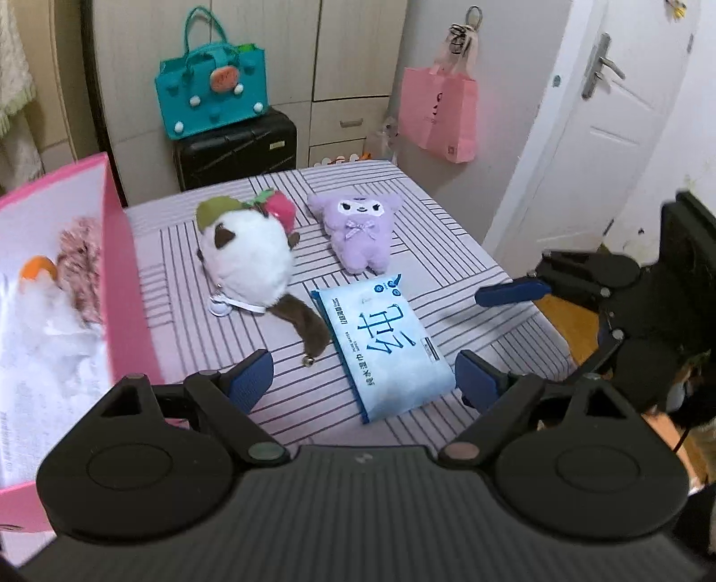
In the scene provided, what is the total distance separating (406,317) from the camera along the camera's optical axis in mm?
265

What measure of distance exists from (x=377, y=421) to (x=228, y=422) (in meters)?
0.174

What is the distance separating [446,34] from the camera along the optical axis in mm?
834

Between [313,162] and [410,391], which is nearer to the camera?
[410,391]

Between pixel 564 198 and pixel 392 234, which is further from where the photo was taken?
pixel 564 198

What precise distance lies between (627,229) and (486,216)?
3.123 feet

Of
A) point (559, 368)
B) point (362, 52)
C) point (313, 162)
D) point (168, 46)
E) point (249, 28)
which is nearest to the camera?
point (559, 368)

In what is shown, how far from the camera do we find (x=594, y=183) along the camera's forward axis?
3.211 feet

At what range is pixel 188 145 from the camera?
71.7 cm

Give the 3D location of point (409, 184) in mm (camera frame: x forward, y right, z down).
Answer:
(452, 67, -129)

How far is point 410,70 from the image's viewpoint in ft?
3.003

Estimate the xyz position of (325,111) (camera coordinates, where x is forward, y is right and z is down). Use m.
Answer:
(1.082, -0.126, -0.588)

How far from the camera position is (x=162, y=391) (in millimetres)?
80

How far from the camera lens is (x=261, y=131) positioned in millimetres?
800

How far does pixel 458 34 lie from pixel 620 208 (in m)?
1.118

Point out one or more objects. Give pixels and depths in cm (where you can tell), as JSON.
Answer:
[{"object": "pink box", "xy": [120, 268]}, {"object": "pale blue wipes pack", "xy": [384, 344], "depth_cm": 25.0}, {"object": "striped table", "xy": [447, 233], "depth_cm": 38.5}, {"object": "white door", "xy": [595, 148], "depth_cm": 83.6}, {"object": "strawberry plush", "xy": [280, 210]}, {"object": "pink bag", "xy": [439, 117], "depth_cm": 89.8}]

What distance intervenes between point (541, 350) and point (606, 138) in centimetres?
99.3

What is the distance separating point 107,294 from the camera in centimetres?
14.1
